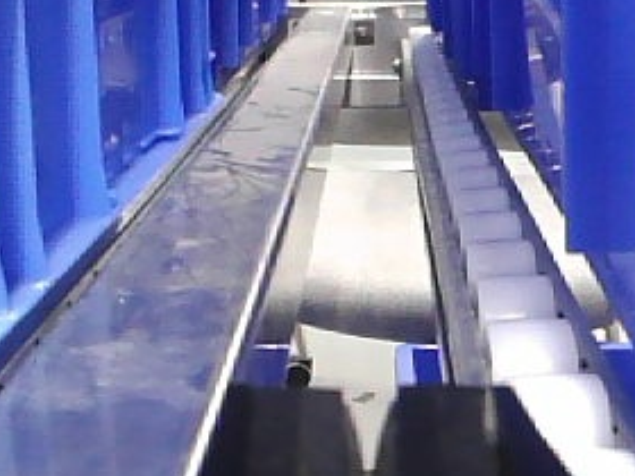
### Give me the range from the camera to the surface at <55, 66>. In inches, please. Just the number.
12.2

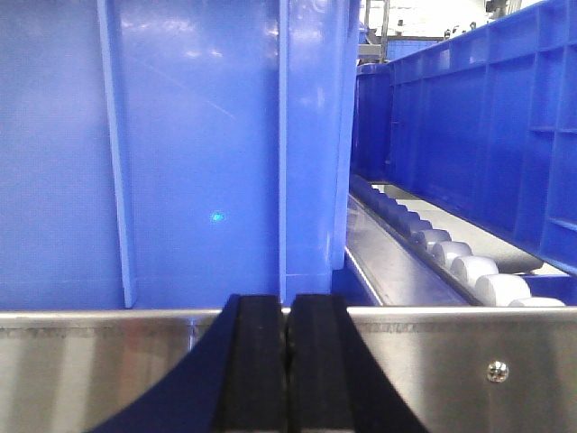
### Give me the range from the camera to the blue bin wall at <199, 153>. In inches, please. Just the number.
8.0

